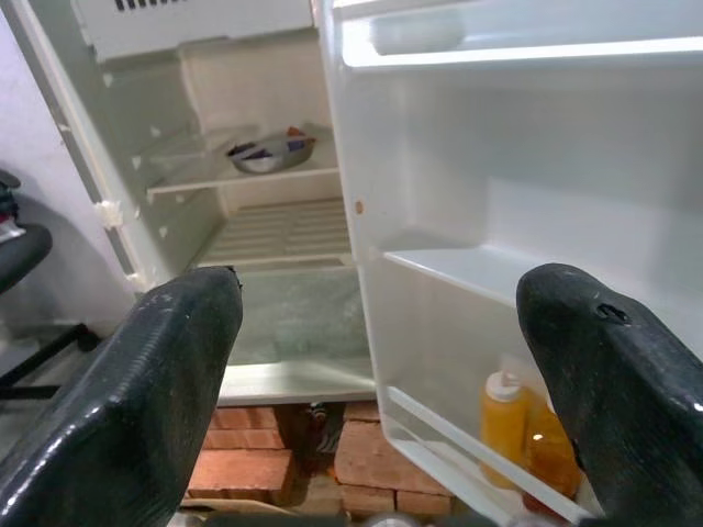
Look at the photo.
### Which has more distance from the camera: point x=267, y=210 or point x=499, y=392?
Point x=267, y=210

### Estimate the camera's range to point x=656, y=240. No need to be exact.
35 cm

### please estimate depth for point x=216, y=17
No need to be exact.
61 cm

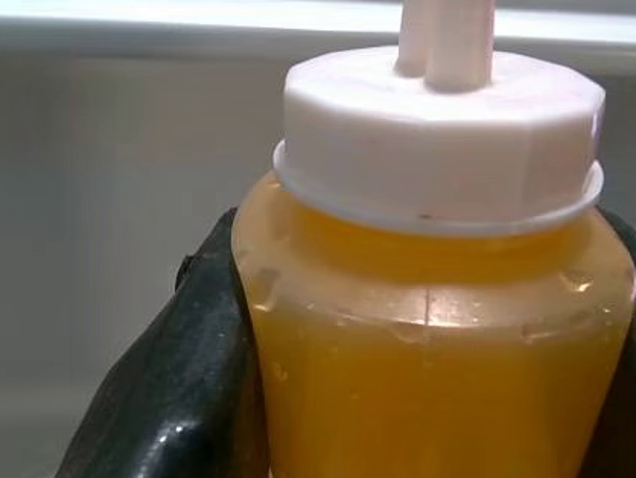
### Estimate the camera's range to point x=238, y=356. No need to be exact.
6 cm

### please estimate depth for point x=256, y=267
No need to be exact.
7 cm

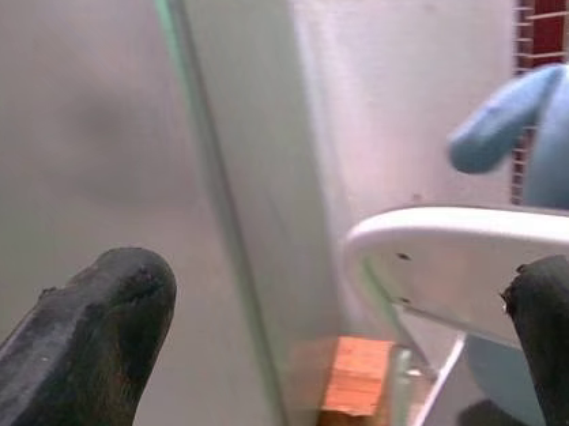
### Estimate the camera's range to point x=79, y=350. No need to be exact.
7 cm

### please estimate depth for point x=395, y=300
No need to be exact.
42 cm

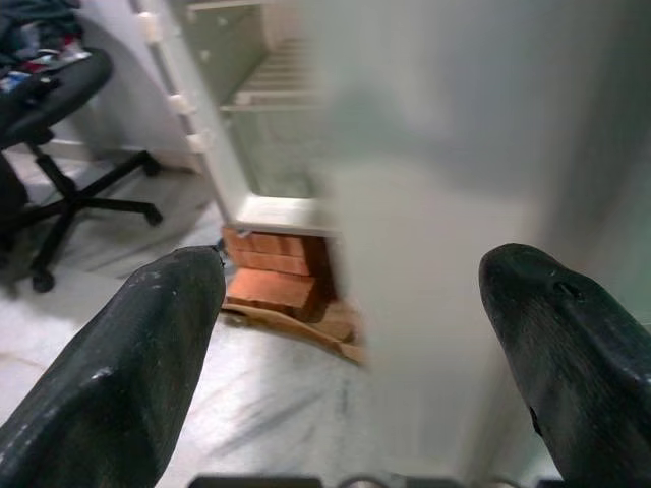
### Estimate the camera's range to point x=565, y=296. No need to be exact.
7 cm

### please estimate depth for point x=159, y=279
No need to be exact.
7 cm

